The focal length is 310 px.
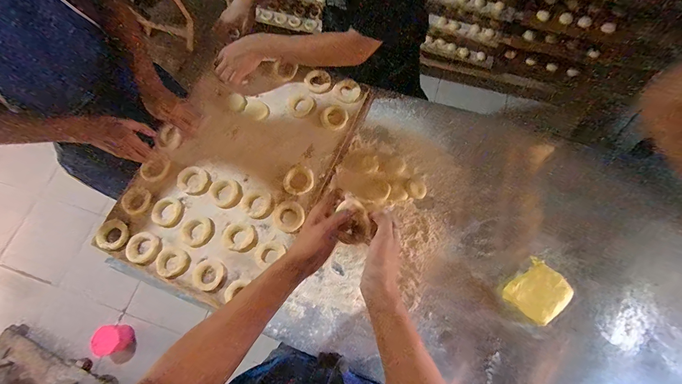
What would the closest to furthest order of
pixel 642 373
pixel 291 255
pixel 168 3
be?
pixel 291 255 < pixel 642 373 < pixel 168 3

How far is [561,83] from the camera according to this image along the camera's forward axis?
1.439 m

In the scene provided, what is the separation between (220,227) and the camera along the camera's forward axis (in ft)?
2.205

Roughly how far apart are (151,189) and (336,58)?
0.546 meters

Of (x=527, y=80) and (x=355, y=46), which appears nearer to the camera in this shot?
(x=355, y=46)

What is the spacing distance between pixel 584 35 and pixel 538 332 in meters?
1.336

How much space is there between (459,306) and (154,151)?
0.756 m

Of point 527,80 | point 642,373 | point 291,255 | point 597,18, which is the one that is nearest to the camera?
point 291,255

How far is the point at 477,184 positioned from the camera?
0.707m

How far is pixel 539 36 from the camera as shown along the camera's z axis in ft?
4.512

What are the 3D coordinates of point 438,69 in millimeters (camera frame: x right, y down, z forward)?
(530, -668, 1665)

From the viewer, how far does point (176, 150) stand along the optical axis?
719 mm

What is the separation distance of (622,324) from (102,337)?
1.926 metres

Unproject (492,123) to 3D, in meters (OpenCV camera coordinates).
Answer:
(0.407, -0.182, 0.821)

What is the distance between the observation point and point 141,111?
2.317ft

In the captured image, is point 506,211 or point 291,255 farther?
point 506,211

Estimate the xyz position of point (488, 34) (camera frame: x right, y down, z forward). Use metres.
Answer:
(0.692, -0.737, 1.435)

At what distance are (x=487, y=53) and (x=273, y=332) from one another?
1559 mm

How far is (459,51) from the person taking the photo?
1542 millimetres

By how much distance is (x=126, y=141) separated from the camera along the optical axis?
2.336 feet

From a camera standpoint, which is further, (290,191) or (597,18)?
(597,18)

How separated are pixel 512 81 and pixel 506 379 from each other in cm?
145.2

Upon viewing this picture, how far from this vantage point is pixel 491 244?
26.22 inches
